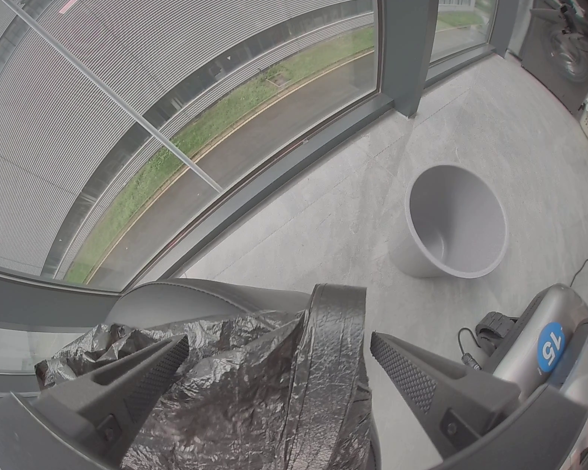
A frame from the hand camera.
Which object lies further away from the lens, point <380, 378> or point <247, 237>?
point <247, 237>
Measured from the camera, is point <376, 160> farther than point <297, 67>? Answer yes or no.
yes
How far from point <247, 237> is point <282, 256> in mm?
approx. 136 millimeters
Let me know the depth of point <363, 234>. (in mm)
approx. 546 millimeters
